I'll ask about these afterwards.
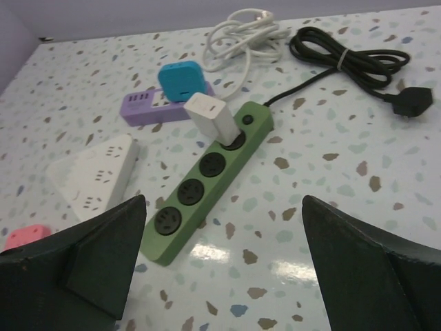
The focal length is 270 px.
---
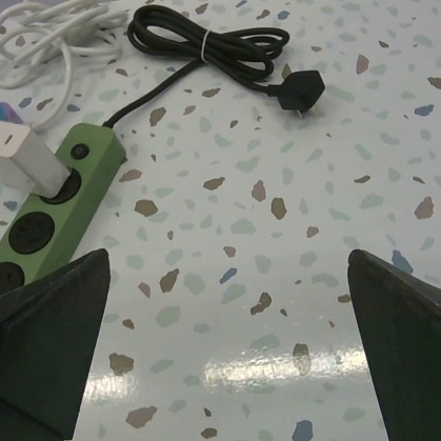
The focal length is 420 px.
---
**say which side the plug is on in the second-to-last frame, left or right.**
Right.

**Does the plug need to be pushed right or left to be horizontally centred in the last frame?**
Left.

